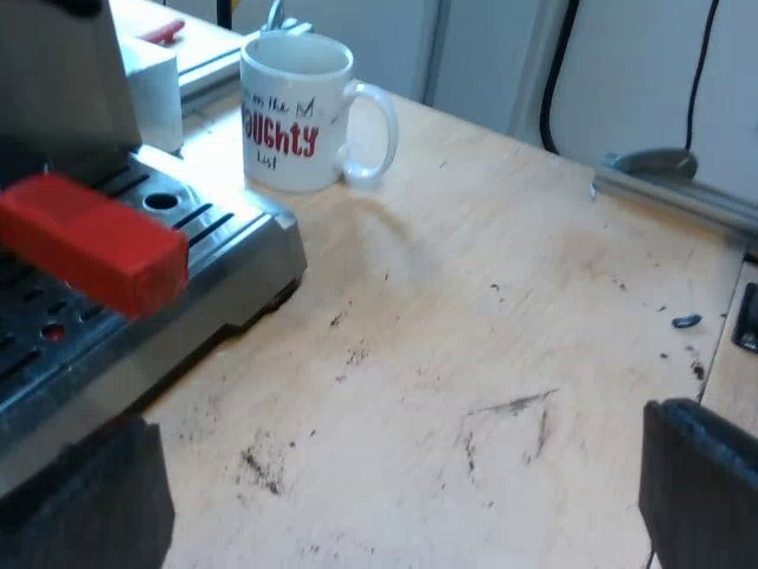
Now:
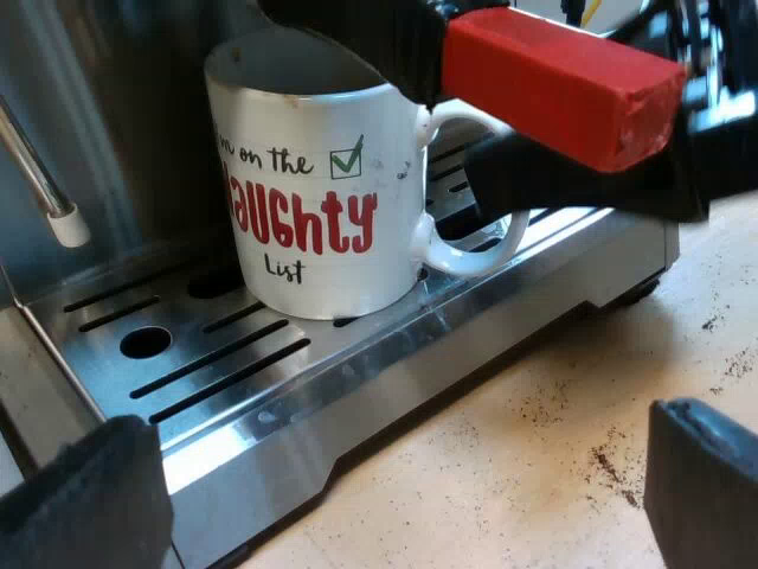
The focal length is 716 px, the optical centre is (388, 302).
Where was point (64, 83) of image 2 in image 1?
out of view
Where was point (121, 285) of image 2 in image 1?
out of view
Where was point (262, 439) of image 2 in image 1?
out of view
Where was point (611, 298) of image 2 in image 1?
[250, 315]
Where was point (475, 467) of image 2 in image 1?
hidden
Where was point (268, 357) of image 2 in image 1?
out of view
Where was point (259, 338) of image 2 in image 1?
out of view
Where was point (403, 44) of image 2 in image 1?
out of view
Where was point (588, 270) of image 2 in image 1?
[224, 297]
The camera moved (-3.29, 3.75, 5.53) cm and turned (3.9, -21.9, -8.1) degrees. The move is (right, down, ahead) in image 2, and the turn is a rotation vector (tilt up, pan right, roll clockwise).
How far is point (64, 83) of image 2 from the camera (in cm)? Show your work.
Same point in image 1: out of view, so can't triangulate
Depth by eye ≈ 27.0 cm
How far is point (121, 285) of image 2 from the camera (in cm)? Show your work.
Same point in image 1: out of view, so can't triangulate
Depth by eye ≈ 30.6 cm
